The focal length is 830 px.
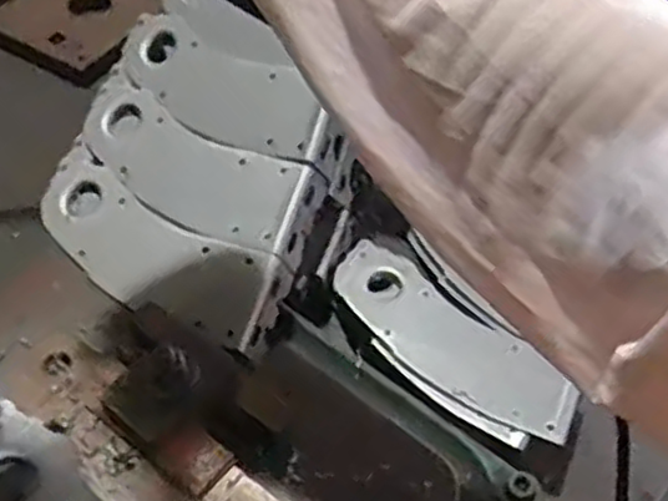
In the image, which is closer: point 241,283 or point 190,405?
point 190,405

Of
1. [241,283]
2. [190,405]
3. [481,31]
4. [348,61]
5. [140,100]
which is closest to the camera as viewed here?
[481,31]

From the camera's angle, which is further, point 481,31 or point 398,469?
point 398,469

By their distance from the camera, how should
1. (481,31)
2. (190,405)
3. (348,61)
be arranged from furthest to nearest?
(190,405)
(348,61)
(481,31)

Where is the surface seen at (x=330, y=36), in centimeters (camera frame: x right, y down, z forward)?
(-0.1, -6.7, 26.2)

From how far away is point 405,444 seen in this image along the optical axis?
0.458 m

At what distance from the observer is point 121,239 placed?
529 millimetres

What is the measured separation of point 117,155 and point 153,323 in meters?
0.140

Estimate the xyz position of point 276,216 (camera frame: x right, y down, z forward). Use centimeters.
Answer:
(-3.5, -2.1, 50.1)

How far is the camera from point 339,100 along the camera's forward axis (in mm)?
264

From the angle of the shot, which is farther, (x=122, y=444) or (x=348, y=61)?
(x=122, y=444)

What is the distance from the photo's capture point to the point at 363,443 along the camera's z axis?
1.490 ft

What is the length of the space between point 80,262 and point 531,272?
35.1cm

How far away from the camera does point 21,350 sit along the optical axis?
48.4 cm

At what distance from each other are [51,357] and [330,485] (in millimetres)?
166

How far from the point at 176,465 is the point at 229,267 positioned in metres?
0.127

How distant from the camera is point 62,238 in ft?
1.764

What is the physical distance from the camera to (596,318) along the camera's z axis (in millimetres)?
254

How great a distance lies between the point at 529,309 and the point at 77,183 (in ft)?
1.226

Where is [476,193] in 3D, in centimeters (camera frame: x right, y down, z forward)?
(4.4, -1.7, 25.3)

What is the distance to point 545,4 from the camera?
0.228m

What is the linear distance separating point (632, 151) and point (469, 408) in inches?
12.00

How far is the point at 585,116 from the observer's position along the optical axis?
22.7 centimetres
